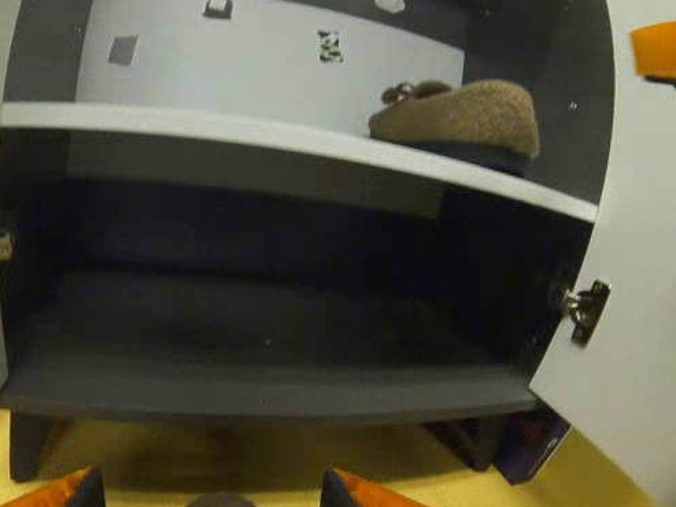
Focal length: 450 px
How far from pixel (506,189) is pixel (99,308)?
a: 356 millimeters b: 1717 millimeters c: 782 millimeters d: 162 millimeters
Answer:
a
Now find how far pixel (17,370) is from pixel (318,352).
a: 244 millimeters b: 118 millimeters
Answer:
a
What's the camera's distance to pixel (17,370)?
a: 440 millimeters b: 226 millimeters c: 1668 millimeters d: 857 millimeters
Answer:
b
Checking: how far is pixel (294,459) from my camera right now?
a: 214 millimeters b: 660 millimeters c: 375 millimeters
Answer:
c
